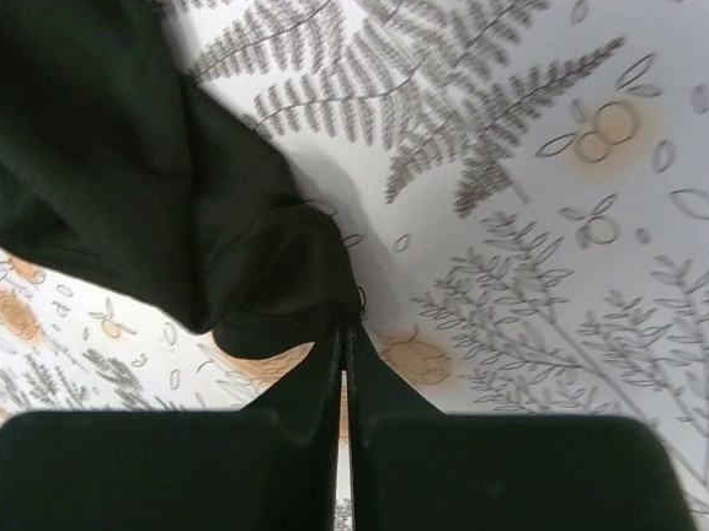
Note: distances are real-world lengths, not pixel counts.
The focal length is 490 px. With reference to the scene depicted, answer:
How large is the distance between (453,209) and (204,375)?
0.124m

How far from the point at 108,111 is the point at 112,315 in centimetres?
9.4

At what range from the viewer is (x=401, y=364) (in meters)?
0.152

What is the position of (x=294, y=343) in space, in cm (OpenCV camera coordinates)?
(-1.9, 2.5, 15.4)

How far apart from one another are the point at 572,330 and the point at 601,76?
62mm

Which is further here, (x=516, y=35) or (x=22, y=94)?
(x=22, y=94)

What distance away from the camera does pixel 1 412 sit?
11.17 inches

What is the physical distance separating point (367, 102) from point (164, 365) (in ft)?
0.464

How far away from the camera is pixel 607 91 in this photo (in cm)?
9.9

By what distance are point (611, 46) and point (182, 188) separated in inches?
4.40

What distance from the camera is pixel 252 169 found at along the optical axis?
5.24 inches

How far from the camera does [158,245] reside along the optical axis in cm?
13.6

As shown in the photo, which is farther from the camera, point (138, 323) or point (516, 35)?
point (138, 323)

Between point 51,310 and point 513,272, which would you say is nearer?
point 513,272

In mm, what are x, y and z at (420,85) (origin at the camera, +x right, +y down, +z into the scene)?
(15, -42, 112)

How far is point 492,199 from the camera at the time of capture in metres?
0.118

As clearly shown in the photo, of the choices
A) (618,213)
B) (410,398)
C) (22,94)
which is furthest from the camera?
(22,94)

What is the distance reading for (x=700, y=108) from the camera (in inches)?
3.73

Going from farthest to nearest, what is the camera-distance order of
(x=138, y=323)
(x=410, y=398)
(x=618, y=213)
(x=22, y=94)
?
(x=138, y=323) > (x=22, y=94) > (x=618, y=213) > (x=410, y=398)

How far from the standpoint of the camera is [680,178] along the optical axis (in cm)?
10.1

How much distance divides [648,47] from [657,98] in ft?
0.034

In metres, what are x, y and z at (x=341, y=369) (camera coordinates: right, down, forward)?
(-0.003, 0.024, 0.110)

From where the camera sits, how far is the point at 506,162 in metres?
0.113
